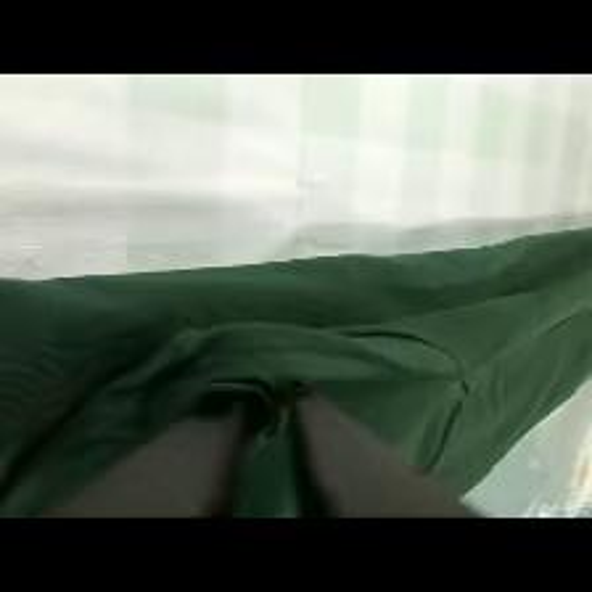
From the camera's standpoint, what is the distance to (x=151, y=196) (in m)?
0.190

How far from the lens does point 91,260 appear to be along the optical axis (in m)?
0.177

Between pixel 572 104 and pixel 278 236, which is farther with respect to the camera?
pixel 572 104

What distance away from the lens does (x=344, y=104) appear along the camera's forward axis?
253 millimetres

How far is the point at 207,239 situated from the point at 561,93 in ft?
1.094

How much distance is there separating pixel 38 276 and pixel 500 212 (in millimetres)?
301

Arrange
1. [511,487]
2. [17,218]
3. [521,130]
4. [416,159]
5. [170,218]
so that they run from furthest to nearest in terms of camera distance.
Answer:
1. [511,487]
2. [521,130]
3. [416,159]
4. [170,218]
5. [17,218]

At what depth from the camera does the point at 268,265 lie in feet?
0.767

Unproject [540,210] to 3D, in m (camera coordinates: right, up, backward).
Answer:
(0.183, 0.066, -0.438)

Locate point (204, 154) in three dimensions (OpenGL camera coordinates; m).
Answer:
(-0.023, 0.048, -0.203)

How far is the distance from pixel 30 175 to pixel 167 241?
0.049m

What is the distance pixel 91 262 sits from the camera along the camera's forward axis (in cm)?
17.8

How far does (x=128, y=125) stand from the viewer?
0.179m

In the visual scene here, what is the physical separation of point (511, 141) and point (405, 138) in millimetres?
124

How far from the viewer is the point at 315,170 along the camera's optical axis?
0.246 metres

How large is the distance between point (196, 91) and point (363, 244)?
4.37 inches

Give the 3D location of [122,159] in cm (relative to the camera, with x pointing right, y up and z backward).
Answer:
(-4.3, 4.2, -18.0)

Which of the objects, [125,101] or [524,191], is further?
[524,191]

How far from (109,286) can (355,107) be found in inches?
5.28

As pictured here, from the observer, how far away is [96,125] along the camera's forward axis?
0.172 meters

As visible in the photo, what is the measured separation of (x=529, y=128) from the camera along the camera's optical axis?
15.74 inches

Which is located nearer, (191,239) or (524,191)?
(191,239)

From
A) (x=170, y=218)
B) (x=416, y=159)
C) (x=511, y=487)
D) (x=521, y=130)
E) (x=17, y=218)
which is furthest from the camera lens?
(x=511, y=487)
